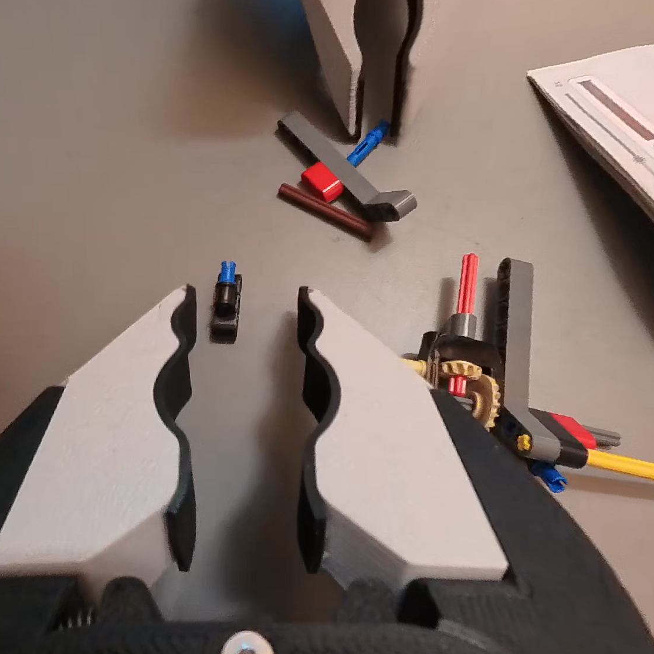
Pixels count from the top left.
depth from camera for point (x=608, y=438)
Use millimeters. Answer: Its depth is about 160 millimeters.
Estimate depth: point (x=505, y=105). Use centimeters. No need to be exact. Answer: 20 centimeters.
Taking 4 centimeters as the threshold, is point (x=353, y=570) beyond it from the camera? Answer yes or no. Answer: Yes.
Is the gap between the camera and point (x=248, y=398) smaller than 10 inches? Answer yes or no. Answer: Yes.
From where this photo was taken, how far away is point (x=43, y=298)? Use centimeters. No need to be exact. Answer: About 16 centimeters from the camera.
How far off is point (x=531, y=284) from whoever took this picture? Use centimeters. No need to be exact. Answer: 17 centimeters from the camera.
